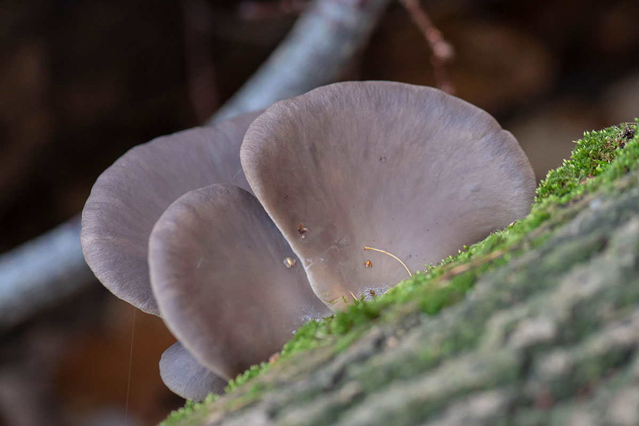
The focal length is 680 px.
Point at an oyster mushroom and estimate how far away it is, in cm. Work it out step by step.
Position in the image: (296, 215)
Edge pixels: (104, 283), (513, 139)
Apparent span = √((513 − 104)² + (283 − 139)²) = 434 px
Physical span ≈ 11.5 cm
Depth = focal length × physical span / apparent span = 680 × 11.5 / 434 = 18.0 cm
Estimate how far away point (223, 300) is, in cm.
16.4
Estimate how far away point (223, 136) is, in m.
0.21
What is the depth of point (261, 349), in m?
0.17
